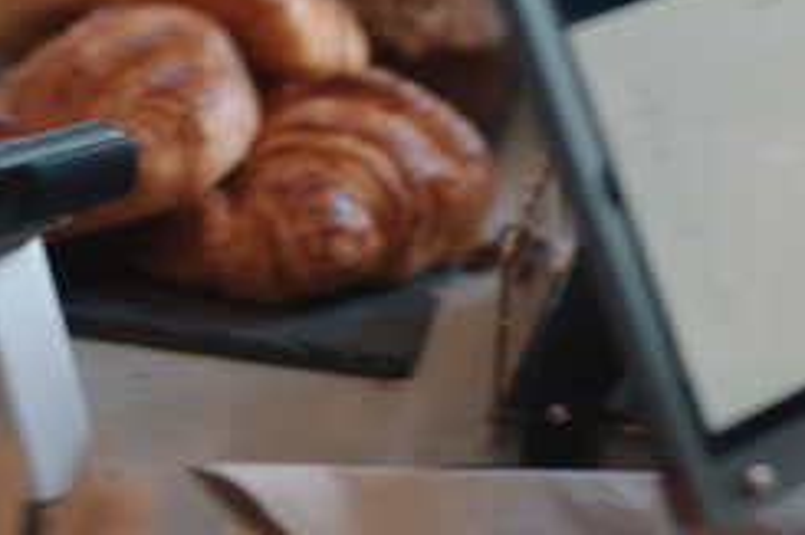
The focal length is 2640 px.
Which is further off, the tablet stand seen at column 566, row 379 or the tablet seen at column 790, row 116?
tablet stand

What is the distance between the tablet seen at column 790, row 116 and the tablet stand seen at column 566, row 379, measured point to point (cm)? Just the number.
19.2

